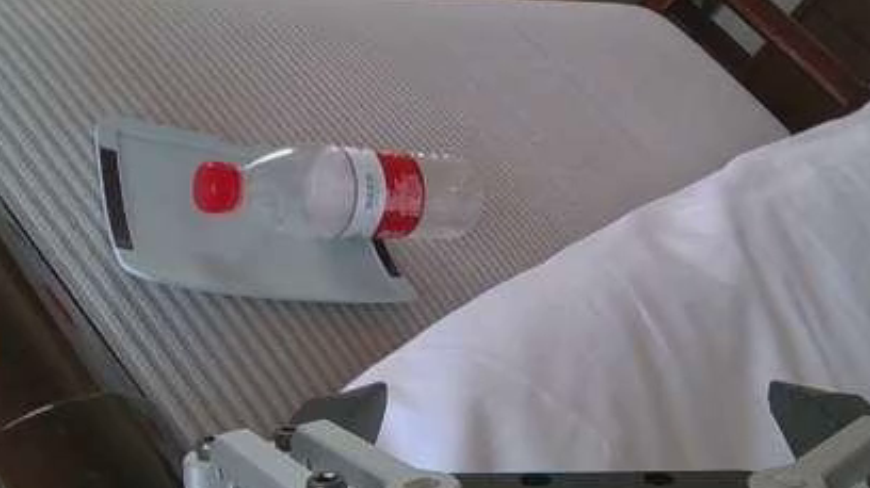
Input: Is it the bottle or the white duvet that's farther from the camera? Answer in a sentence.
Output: The white duvet sits farther back.
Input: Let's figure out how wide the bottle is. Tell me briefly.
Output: 6.1 centimeters
